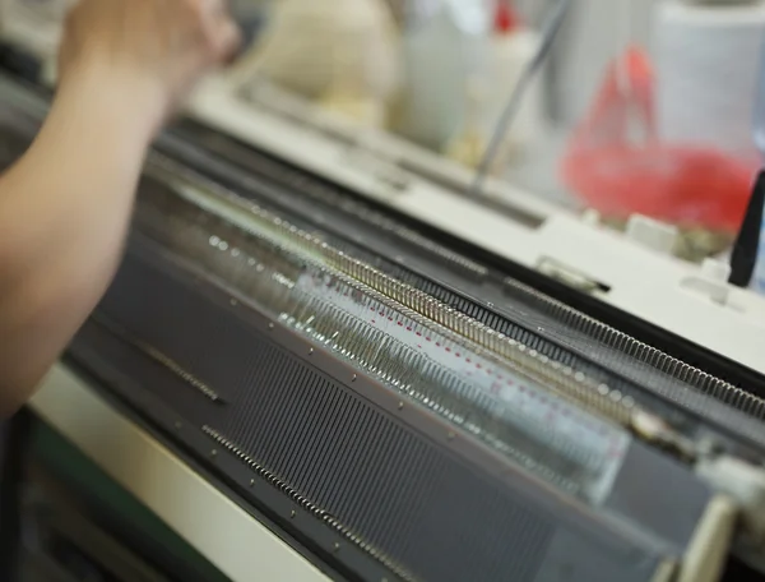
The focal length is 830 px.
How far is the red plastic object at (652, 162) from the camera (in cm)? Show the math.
Endpoints: (594, 99), (735, 231)
Real span ≈ 23.5 cm
Span in pixels = √((735 − 594)² + (231 − 99)²) = 193 px
Depth = focal length × real span ÷ span in pixels = 830 × 23.5 ÷ 193 = 101.1 cm
